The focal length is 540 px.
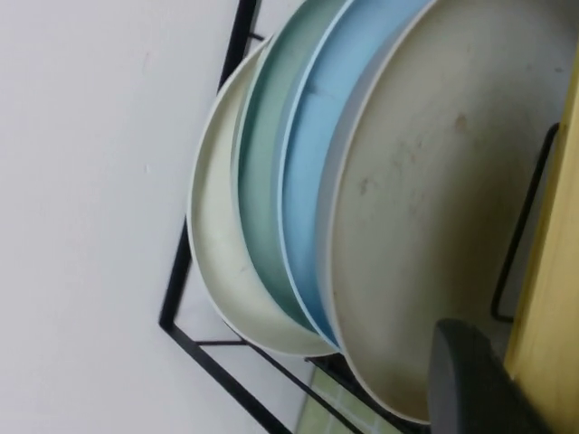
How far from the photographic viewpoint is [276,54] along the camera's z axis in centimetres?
20.9

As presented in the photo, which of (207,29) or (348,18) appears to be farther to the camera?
(207,29)

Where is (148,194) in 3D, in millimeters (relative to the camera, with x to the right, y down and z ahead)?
(-92, -20, 368)

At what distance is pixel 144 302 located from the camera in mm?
385

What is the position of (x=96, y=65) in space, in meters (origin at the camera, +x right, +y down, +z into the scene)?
(-0.113, -0.095, 0.328)

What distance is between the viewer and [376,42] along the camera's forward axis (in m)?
0.183

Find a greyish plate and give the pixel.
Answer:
[434, 200]

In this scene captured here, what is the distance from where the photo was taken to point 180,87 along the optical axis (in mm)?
363

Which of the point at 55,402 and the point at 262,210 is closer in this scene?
the point at 262,210

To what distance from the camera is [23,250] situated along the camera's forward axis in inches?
12.93

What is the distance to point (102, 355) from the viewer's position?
37.6 cm

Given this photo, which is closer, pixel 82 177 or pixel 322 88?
pixel 322 88

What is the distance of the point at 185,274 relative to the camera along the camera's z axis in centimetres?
40.0

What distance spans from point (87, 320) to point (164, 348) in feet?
0.213

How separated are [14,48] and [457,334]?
0.292 m

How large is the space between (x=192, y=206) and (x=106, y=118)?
117mm

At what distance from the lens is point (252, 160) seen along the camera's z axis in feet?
0.683

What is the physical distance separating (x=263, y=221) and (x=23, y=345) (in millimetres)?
215
